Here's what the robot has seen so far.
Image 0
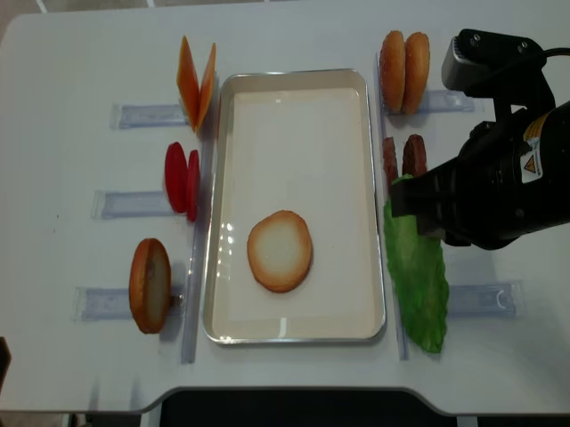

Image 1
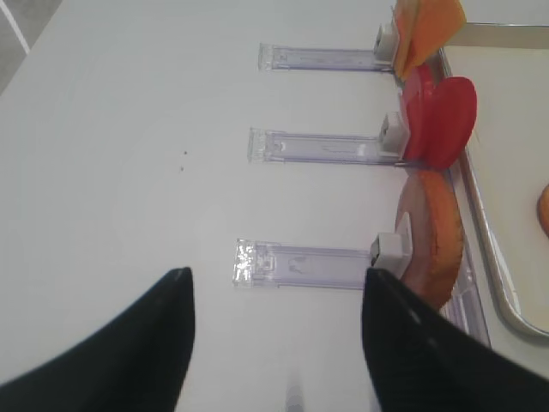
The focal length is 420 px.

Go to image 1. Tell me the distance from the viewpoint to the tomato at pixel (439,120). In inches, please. ~12.3 in
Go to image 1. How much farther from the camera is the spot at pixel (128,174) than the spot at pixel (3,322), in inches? ~2.8 in
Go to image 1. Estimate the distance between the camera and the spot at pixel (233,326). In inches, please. ~11.3 in
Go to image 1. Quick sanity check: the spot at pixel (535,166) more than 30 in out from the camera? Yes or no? no
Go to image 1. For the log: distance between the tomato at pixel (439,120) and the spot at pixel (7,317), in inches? ~13.6 in
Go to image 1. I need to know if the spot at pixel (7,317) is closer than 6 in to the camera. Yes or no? no
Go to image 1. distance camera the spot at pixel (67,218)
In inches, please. ~13.8 in
